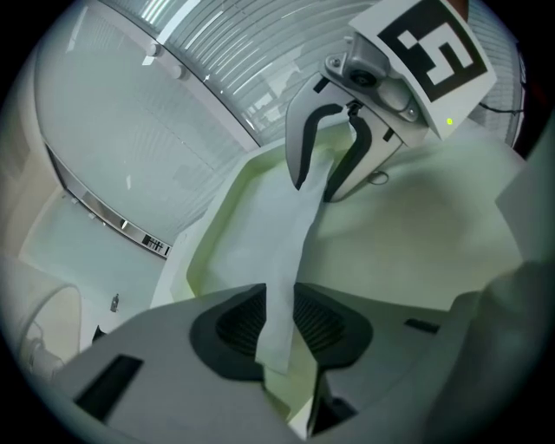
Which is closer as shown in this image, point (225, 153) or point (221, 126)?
point (221, 126)

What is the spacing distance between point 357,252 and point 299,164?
0.11m

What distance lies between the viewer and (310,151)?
0.12m

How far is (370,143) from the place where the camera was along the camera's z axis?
94 mm

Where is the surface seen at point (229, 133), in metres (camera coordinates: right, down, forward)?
(-0.114, -0.208, 0.269)

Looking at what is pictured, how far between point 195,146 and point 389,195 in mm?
432

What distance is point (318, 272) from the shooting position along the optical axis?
5.16 inches

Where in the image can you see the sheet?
(295,235)

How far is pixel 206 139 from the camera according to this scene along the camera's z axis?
11.16 inches

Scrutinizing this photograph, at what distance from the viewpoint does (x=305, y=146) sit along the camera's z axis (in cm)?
11.7

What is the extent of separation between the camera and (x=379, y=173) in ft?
0.47

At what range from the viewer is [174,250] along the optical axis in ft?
1.95

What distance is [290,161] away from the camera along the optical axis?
0.13 m

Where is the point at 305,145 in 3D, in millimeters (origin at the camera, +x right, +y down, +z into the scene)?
(28, -73, 116)

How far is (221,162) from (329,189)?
0.32 m

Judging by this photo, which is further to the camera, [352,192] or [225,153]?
[225,153]

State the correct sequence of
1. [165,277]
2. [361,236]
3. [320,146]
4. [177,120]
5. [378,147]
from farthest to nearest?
[165,277] → [177,120] → [320,146] → [361,236] → [378,147]

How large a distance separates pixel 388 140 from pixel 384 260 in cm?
11.2
